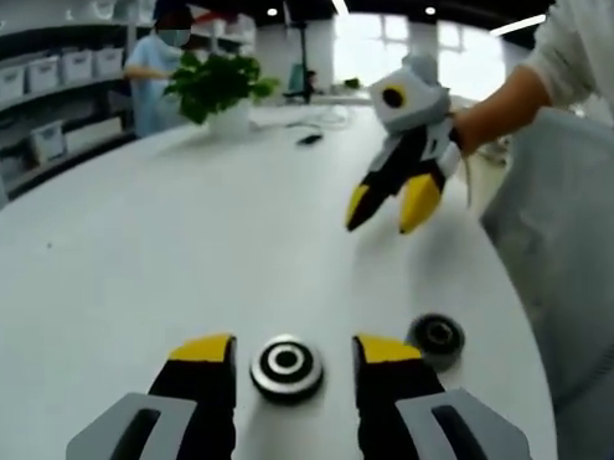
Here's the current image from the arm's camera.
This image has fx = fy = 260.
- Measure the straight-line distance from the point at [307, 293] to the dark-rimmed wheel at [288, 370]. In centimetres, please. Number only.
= 8.6
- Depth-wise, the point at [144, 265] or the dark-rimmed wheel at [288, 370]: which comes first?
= dark-rimmed wheel at [288, 370]
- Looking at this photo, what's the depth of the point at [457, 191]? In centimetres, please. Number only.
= 39.5
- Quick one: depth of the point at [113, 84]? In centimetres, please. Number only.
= 181.7
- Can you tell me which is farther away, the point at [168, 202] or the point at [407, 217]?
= point at [168, 202]
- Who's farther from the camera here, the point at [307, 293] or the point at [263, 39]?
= point at [263, 39]
